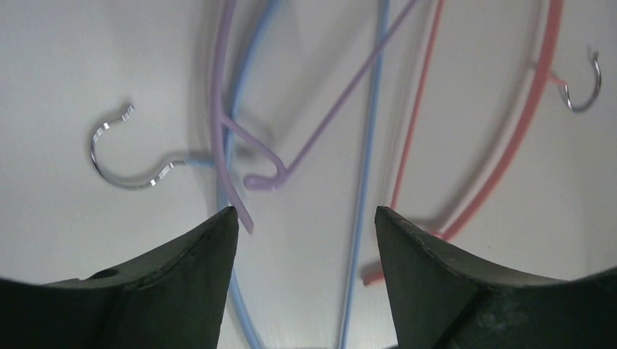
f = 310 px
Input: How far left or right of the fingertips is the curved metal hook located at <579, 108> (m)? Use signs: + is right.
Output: 0.264
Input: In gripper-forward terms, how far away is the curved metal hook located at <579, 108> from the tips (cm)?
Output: 16.0
